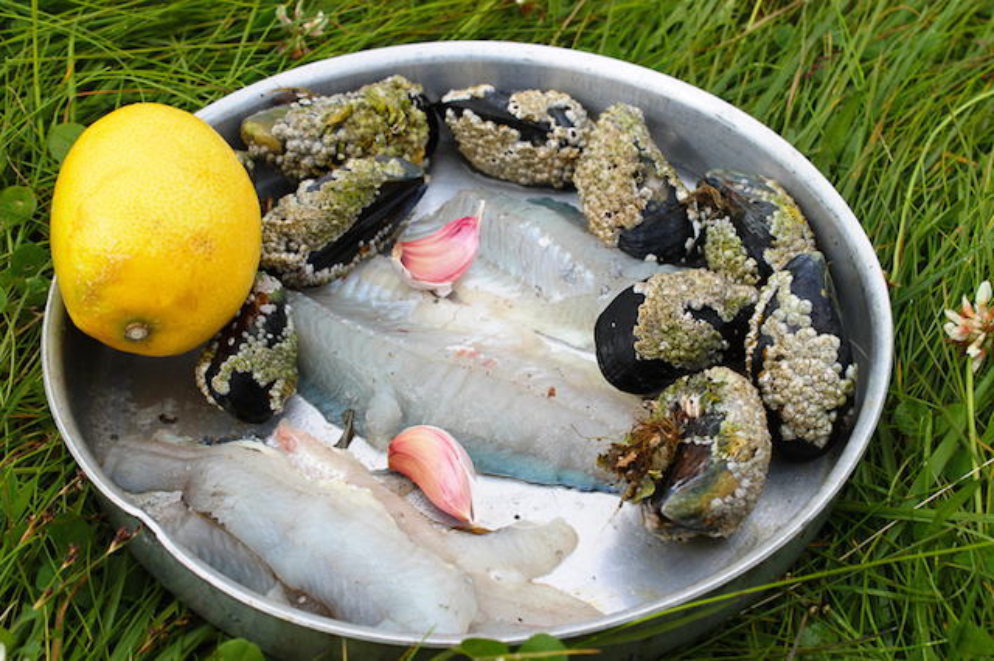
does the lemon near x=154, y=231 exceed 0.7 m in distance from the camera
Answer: no
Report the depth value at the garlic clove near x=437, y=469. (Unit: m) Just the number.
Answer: 0.354
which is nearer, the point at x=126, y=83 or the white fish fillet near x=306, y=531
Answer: white fish fillet near x=306, y=531
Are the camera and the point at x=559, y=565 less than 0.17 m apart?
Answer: no
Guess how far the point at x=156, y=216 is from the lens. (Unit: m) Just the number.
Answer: 0.315
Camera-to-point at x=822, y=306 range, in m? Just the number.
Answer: 0.343
